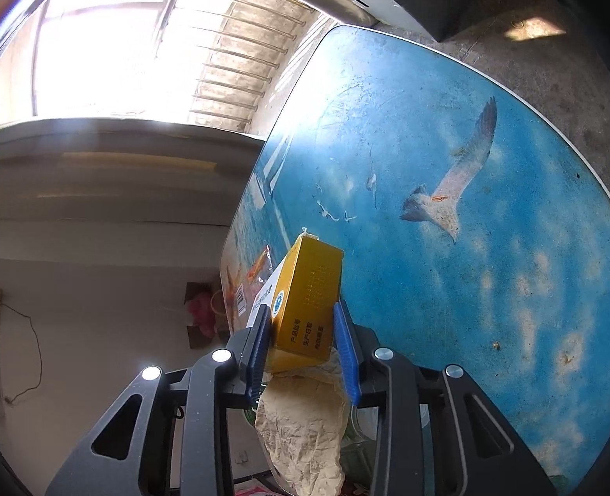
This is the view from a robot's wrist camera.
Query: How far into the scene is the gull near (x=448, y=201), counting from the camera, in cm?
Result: Depth: 12.4 cm.
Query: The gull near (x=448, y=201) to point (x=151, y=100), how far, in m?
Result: About 2.224 m apart.
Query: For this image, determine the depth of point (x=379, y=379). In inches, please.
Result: The depth is 2.7 in.
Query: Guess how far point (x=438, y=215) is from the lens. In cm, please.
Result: Estimated at 13.0 cm.
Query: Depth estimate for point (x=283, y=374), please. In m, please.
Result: 0.144 m or so.
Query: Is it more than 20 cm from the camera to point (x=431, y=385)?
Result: No.
